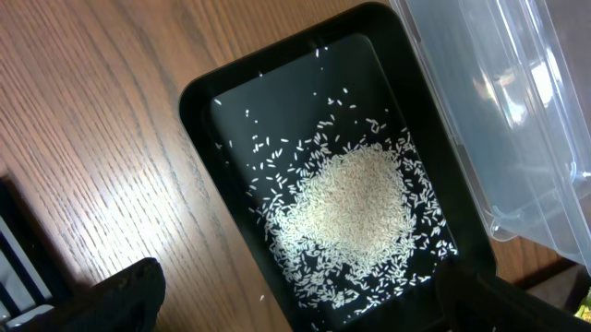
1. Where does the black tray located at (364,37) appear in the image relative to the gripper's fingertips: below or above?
Above
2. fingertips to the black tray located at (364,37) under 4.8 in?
No
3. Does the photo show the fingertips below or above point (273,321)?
Above
